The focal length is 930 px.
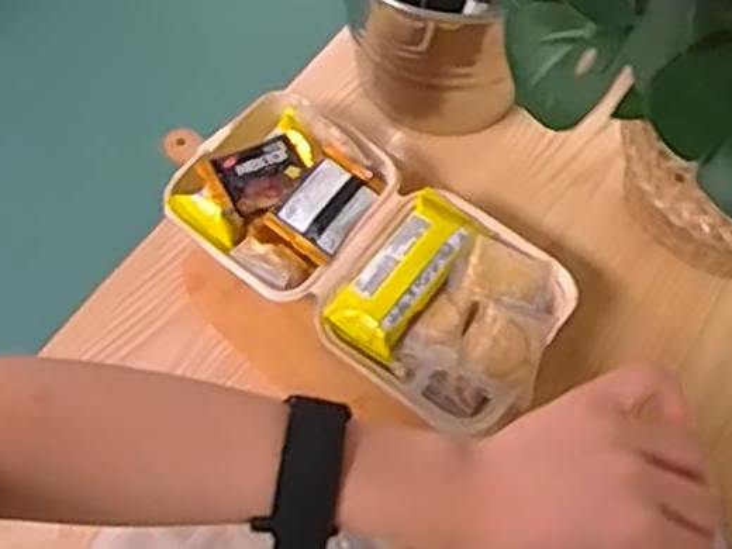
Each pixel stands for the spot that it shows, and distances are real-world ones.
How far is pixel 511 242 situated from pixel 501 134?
0.129 metres

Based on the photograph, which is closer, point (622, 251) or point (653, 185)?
point (653, 185)

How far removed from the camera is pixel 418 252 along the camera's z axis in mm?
643

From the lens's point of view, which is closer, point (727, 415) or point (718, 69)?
point (718, 69)

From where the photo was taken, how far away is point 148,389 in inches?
14.74

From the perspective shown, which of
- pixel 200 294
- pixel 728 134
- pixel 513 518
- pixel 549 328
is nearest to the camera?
pixel 513 518

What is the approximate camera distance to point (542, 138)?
75.7 cm

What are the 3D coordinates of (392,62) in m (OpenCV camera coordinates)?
(0.020, -0.166, 0.725)

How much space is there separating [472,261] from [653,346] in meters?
0.161

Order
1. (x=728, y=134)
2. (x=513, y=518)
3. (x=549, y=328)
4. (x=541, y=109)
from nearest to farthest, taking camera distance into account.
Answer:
(x=513, y=518)
(x=728, y=134)
(x=541, y=109)
(x=549, y=328)

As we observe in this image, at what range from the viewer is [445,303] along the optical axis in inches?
25.31

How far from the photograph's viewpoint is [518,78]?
0.511 meters

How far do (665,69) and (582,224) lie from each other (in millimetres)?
330

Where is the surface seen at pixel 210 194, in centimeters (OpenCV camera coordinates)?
(-11.3, -5.8, 67.7)

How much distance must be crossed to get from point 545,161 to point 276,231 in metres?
0.237

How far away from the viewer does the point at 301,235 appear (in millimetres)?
661

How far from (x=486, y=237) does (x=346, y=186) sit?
0.359 feet

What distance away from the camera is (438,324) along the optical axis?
0.637 meters

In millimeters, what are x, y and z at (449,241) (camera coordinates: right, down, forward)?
(59, -23, 649)

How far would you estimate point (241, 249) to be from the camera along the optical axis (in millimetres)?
670

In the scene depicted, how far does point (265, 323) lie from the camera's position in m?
0.701

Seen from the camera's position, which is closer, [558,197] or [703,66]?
[703,66]

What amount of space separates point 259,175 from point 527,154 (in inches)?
8.87
